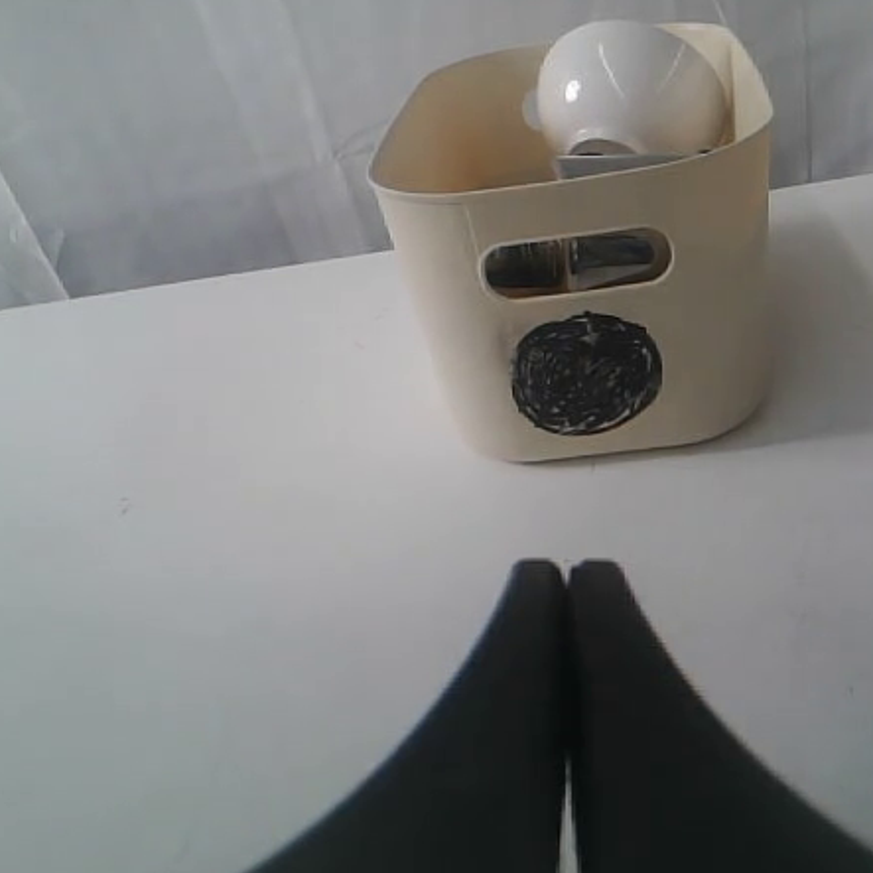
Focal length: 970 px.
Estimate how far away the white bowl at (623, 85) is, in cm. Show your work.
Physical size ~ 10.2 cm
Opposite edges: (538, 87), (722, 87)
Size in the image = 722 - 538 = 184 px
Depth = focal length * physical size / size in the image = 970 * 10.2 / 184 = 53.8 cm
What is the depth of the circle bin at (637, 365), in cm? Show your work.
Physical size ~ 15.6 cm
Opposite edges: (405, 275), (768, 221)
Size in the image = sqrt((768 - 405)**2 + (275 - 221)**2) = 367 px
Depth = focal length * physical size / size in the image = 970 * 15.6 / 367 = 41.2 cm
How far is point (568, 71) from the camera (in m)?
0.526
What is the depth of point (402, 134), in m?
0.488
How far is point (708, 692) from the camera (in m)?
0.330
